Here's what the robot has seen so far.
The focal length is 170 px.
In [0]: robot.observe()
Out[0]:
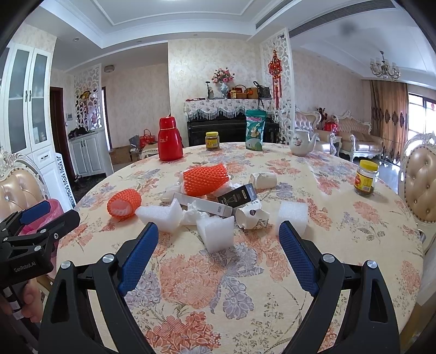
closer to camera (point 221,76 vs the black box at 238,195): The black box at 238,195
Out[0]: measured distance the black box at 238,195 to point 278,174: 1 ft
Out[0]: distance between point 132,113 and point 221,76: 8 ft
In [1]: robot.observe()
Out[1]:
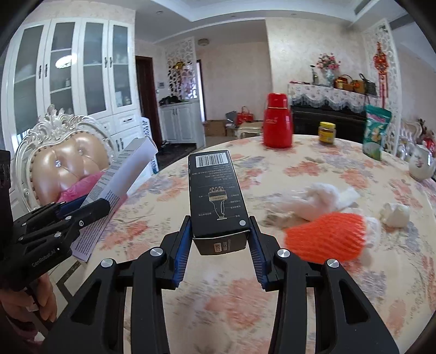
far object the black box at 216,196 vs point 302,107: Point 302,107
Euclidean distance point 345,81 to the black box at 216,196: 10 ft
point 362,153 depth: 2 ft
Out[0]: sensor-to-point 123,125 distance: 12 ft
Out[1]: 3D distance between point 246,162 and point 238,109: 12 ft
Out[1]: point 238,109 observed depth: 13 ft
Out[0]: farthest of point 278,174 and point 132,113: Point 132,113
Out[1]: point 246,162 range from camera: 2 ft
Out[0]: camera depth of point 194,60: 8 ft
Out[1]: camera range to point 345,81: 6 ft
